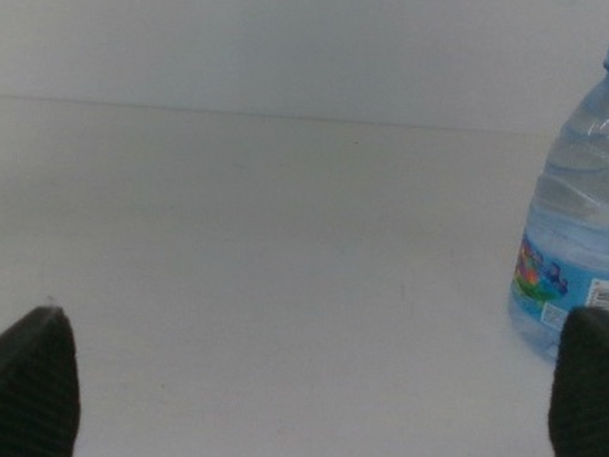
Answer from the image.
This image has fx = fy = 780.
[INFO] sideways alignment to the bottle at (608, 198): right: 0.144 m
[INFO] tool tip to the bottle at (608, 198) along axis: 0.228 m
